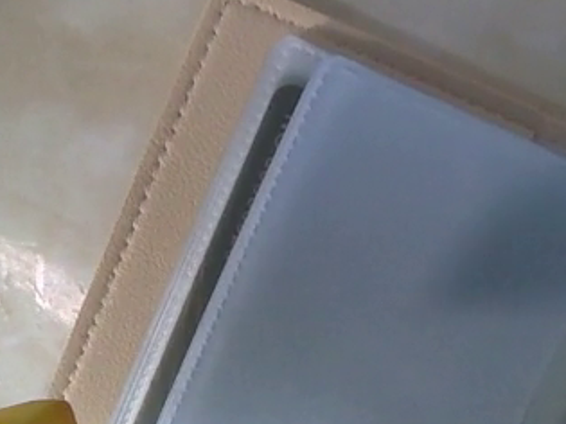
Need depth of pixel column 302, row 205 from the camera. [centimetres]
11.1

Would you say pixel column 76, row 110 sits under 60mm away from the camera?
No.

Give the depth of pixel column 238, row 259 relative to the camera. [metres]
0.115

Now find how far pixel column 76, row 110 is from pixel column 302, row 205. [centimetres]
4.8

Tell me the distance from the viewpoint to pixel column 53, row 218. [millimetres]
135

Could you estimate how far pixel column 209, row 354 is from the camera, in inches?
4.6

